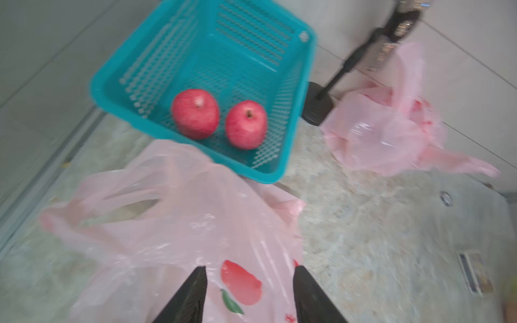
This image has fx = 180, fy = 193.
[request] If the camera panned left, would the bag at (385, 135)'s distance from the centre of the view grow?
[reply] yes
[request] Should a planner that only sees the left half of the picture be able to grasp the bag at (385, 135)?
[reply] no
